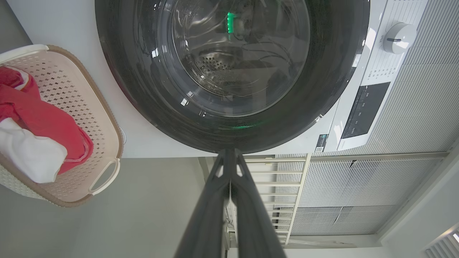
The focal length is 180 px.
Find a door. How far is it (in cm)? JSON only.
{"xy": [118, 71], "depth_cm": 33.8}
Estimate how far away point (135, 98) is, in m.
0.368
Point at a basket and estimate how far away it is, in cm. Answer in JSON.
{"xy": [104, 104], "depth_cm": 40.6}
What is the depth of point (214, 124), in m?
0.423
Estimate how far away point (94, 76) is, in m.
0.388
